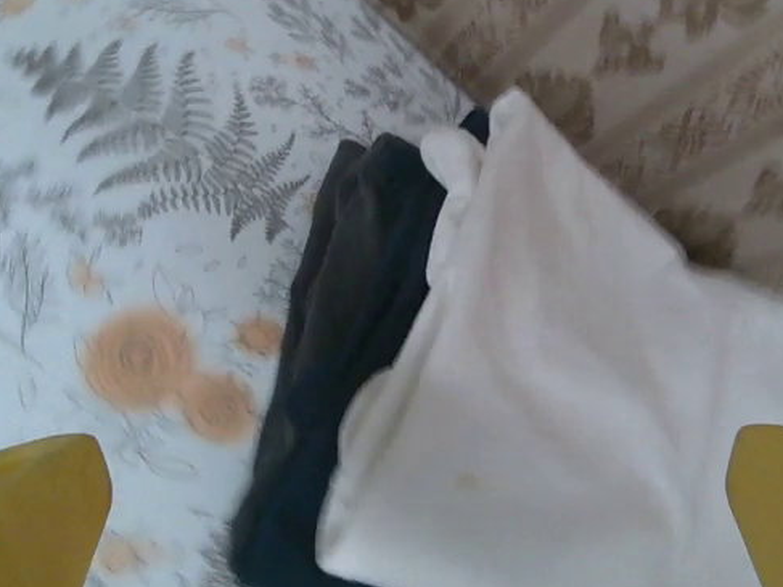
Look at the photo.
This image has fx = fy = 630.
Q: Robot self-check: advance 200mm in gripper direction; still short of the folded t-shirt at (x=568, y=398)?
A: no
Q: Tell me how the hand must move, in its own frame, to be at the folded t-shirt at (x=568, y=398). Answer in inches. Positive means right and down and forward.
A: [2.5, 4.0, 5.1]
